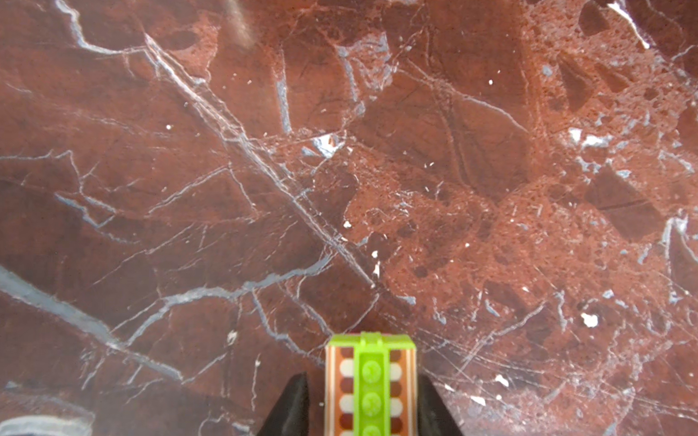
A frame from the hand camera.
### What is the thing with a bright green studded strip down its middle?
A small toy-brick build

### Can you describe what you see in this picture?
A small green, white and brown object built from toy bricks sits between dark gripper fingers at the bottom edge, over a polished reddish-brown stone surface with pale veins.

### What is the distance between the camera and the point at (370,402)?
0.08 m

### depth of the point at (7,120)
0.13 m

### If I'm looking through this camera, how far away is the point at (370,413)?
0.08 m

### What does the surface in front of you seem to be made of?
It looks like polished stone, probably marble.

